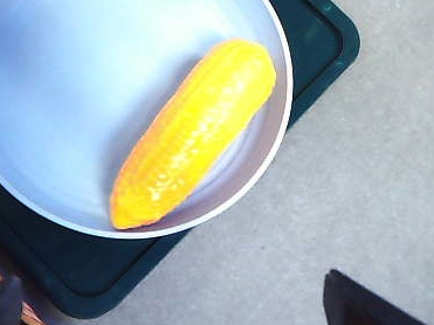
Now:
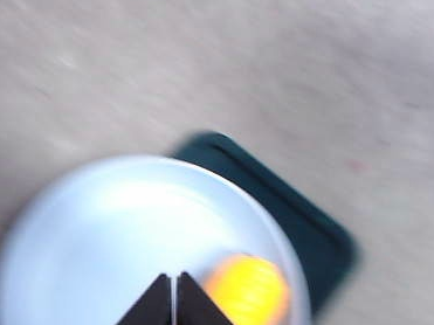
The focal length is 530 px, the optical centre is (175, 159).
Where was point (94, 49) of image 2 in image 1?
out of view
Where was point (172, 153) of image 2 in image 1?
out of view
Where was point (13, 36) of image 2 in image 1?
out of view
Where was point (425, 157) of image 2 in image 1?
out of view
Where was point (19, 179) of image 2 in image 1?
out of view
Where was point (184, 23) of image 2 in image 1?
out of view
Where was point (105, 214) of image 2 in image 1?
out of view
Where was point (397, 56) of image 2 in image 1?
out of view
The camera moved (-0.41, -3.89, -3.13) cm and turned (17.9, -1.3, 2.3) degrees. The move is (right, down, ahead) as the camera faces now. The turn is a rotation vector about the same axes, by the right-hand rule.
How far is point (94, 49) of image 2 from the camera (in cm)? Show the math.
Same point in image 1: out of view, so can't triangulate
Depth ~ 49.9 cm
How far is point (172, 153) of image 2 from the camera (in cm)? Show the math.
Same point in image 1: out of view, so can't triangulate
Depth ~ 44.4 cm
